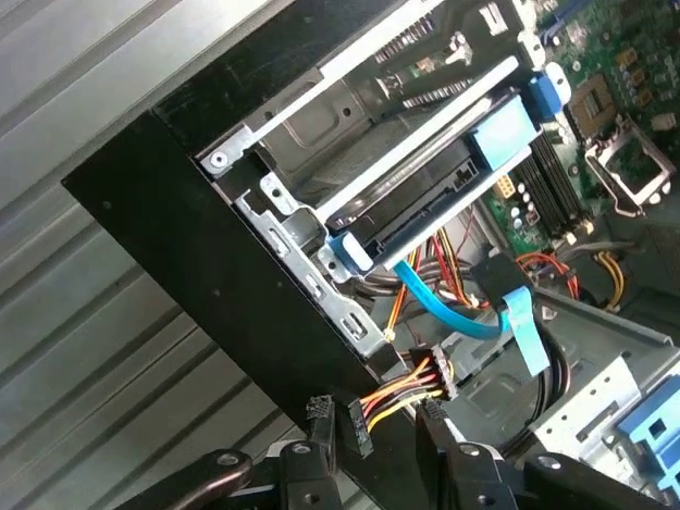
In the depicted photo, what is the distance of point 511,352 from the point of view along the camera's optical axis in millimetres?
369

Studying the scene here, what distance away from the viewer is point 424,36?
0.748ft

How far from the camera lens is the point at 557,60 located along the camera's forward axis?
0.34 metres

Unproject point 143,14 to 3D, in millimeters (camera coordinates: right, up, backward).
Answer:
(-126, 154, -274)

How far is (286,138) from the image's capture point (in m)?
0.31

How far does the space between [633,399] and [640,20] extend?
305 millimetres

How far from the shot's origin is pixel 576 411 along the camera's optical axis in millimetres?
218

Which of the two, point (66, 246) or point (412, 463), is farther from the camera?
point (66, 246)

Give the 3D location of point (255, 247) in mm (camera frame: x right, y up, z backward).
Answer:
(-29, 3, -147)

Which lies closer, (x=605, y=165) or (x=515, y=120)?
(x=515, y=120)

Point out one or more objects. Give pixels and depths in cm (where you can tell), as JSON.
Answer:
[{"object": "black power connector", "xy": [349, 420], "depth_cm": 15.4}, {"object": "disk", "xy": [412, 199], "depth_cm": 18.1}, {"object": "blue data cable", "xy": [440, 309]}]

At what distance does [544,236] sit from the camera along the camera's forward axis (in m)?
0.36

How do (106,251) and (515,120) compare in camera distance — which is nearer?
(515,120)

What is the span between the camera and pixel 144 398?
0.32 m

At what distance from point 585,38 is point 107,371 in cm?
44.7

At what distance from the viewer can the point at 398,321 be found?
35.2 cm

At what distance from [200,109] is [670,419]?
0.27 metres

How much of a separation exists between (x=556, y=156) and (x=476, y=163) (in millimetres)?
202
